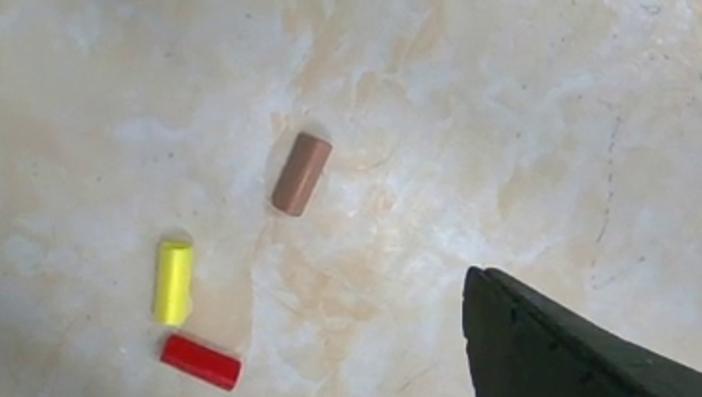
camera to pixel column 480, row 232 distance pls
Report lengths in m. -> about 0.333 meters
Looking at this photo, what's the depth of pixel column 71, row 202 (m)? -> about 0.303 meters
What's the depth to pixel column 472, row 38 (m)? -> about 0.321 meters
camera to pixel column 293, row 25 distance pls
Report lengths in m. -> about 0.308 meters
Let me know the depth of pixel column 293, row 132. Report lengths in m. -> about 0.314 meters
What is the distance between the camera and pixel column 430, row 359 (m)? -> about 0.337 meters
